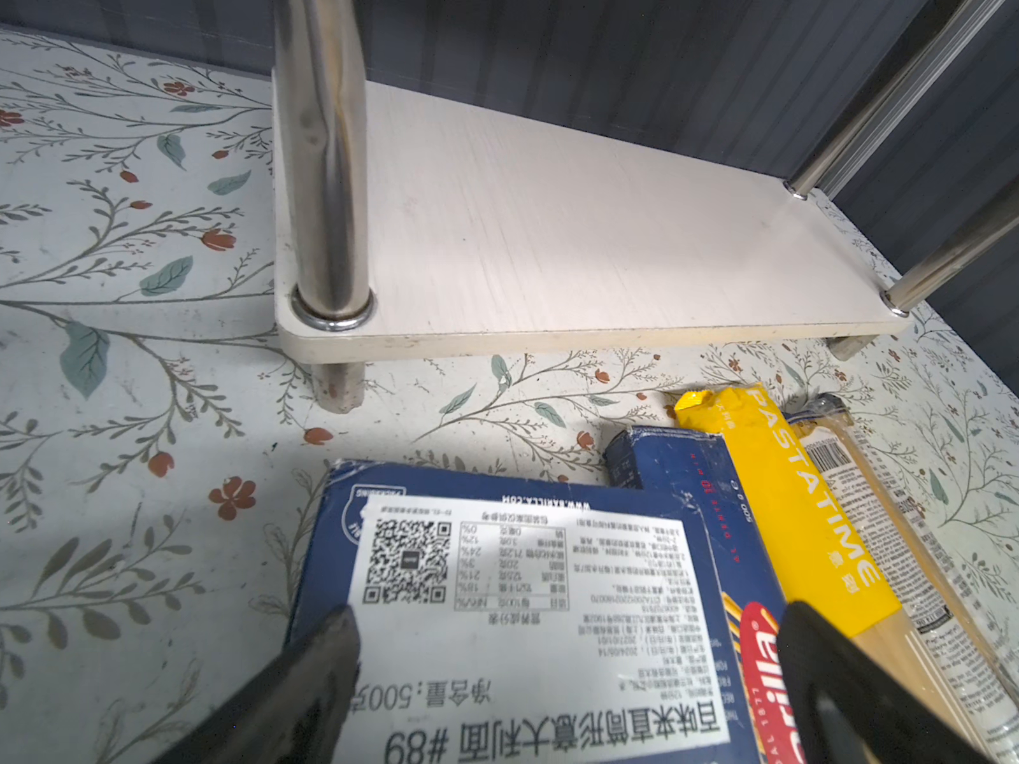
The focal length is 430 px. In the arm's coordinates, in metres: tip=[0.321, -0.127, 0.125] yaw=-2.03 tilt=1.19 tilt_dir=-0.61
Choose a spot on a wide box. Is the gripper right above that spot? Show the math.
Wide box: at (518, 596)
Spot straight below the gripper: (521, 661)
Offset right in the image ≈ -0.002 m
Offset up in the image ≈ 0.016 m
Image right, in the arm's axes = (cos(yaw), sin(yaw)) = (cos(-2.03), sin(-2.03)) = (-0.443, -0.896)
Image up, in the arm's axes = (-sin(yaw), cos(yaw)) = (0.896, -0.443)
Move = offset right × image right + offset up × image up = -0.002 × (-0.443, -0.896) + 0.016 × (0.896, -0.443) = (0.015, -0.005) m
Target = tip + move = (0.321, -0.127) + (0.015, -0.005) = (0.336, -0.132) m
Length of the move = √(0.015² + (-0.005)²) = 0.016 m
Lined up (within 0.02 m)? 0.016 < 0.02, so yes
